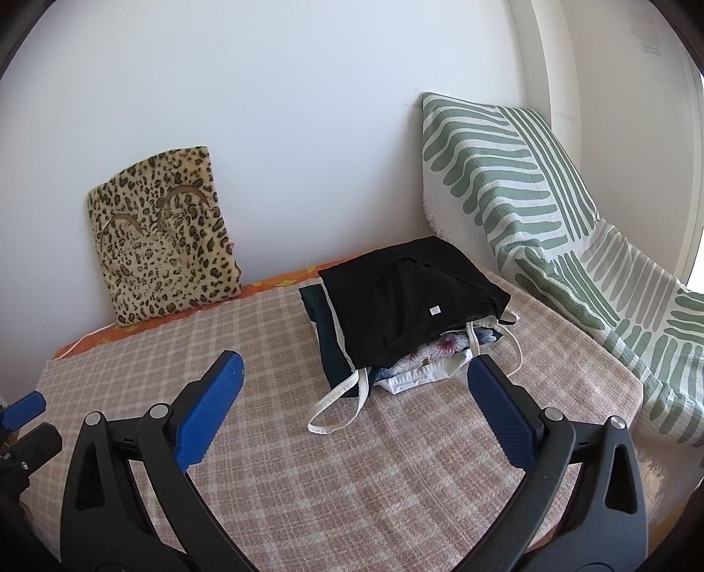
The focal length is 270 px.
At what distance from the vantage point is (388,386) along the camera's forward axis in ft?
0.997

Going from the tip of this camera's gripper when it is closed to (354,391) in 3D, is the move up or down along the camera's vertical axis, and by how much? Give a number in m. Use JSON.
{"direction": "down", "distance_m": 0.088}

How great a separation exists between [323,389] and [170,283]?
0.446 metres

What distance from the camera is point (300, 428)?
0.897 ft

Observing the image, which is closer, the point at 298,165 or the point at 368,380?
the point at 368,380

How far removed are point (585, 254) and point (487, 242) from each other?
0.400 metres

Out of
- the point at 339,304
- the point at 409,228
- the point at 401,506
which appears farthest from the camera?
the point at 409,228

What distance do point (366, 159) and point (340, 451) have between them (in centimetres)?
66.2

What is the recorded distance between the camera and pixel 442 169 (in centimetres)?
66.4

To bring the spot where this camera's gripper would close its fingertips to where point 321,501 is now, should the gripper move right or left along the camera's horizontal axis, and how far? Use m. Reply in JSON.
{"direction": "left", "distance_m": 0.032}

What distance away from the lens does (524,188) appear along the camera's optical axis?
597mm

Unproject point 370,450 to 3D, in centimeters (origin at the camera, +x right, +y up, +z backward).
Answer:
(1.8, -17.8, -24.0)

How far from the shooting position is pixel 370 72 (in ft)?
1.907

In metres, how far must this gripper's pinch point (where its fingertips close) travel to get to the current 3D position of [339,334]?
0.200

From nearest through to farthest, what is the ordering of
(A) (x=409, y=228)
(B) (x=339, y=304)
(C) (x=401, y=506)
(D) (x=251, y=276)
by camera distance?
(C) (x=401, y=506) < (B) (x=339, y=304) < (D) (x=251, y=276) < (A) (x=409, y=228)

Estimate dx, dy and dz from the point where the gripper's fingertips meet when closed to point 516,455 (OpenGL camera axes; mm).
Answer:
(49, -18, 70)

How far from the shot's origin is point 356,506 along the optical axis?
0.185 m

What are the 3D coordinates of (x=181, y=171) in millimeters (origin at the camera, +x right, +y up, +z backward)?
(-375, 232, -470)

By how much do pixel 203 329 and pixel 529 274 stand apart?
670 mm

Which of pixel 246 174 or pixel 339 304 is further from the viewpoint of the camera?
pixel 246 174

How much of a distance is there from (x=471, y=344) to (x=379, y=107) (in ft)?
2.087

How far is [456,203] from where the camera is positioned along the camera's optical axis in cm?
65.9

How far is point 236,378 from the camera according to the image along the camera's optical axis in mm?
99

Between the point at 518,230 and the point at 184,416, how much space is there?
2.075ft

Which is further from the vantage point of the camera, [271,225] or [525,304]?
[271,225]

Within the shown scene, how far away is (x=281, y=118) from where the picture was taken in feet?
1.832

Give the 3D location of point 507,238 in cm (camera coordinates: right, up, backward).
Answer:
(33.8, 8.8, -52.3)
